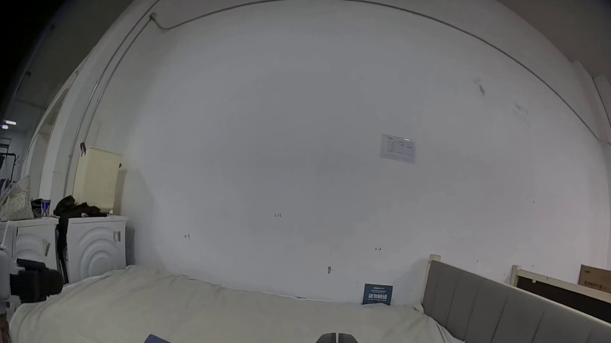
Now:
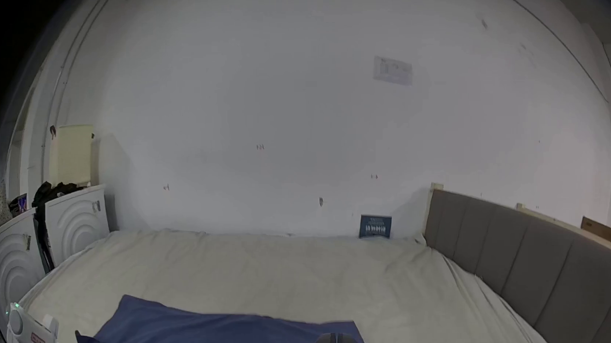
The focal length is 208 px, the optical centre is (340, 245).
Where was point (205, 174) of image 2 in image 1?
[225, 232]
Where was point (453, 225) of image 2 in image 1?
[447, 295]
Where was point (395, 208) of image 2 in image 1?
[396, 278]
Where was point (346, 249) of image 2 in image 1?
[350, 315]
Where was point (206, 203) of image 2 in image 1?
[224, 259]
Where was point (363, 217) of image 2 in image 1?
[366, 285]
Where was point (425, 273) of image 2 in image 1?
[418, 339]
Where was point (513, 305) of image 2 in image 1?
out of view
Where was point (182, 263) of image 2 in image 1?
[202, 314]
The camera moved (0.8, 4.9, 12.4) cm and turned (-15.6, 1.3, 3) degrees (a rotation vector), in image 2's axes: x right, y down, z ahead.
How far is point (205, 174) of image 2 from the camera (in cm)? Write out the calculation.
Match in image 1: (225, 232)
Lens distortion: too large to triangulate
Depth by eye ~ 96.4 cm
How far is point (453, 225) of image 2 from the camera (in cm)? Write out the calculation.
Match in image 1: (447, 295)
Lens distortion: too large to triangulate
Depth by eye ~ 79.7 cm
